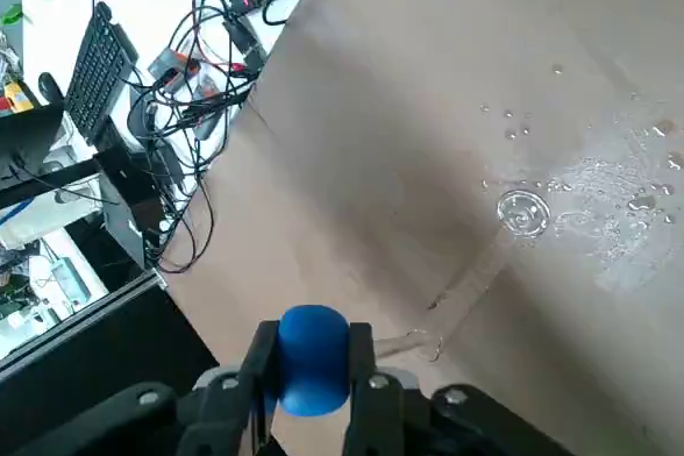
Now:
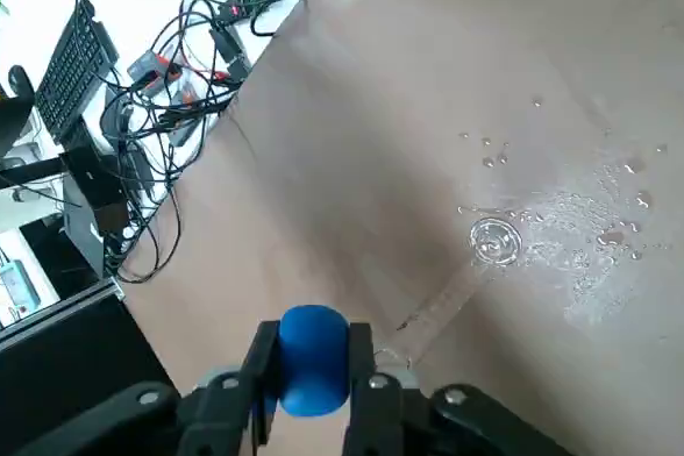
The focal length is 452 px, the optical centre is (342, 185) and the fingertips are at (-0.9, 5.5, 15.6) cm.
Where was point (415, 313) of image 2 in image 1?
[444, 292]
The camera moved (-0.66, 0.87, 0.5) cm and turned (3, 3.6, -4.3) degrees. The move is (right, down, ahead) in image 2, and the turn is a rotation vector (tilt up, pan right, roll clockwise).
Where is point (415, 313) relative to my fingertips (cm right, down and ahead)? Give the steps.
Match in image 1: (444, 292)
Lens distortion: small
With the camera's turn undone = (444, 292) rotated by (-3, -3.6, 4.3) degrees = (407, 322)
Disparity in y = 322 - 313 = 9 px, too small to triangulate
Depth ~ 38.8 cm
Right of the camera = (x - centre x) * depth / focal length = (415 - 342) * 38.8 / 452 = 6.3 cm
Down from the camera = (y - centre y) * depth / focal length = (313 - 185) * 38.8 / 452 = 11.0 cm
From the fingertips = (right, down, depth) - fingertips = (6.3, 11.0, 38.8) - (-0.9, 5.5, 15.6) = (7.2, 5.5, 23.2) cm
Would closing now pinch that exact spot? no
